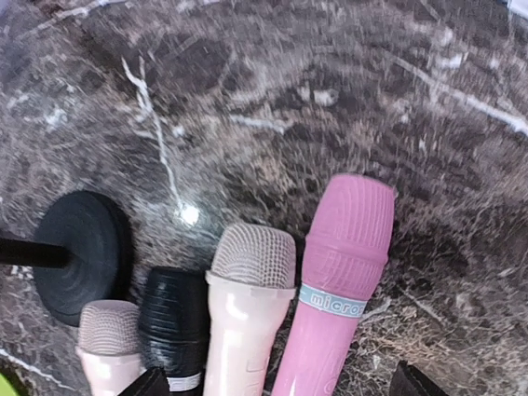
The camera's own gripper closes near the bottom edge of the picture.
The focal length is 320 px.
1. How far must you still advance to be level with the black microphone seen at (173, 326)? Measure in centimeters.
around 5.8cm
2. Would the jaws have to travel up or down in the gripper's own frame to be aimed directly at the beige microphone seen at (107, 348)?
down
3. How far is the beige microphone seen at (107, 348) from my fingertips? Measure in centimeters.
around 12.5cm
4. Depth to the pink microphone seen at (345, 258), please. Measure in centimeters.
around 15.1cm
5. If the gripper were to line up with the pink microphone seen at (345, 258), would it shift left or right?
right
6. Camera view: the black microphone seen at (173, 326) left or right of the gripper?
left
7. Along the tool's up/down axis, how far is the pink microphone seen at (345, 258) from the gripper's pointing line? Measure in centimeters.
up by 0.7cm
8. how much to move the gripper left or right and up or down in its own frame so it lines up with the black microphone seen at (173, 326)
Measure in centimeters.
left by 5.8cm and down by 3.1cm
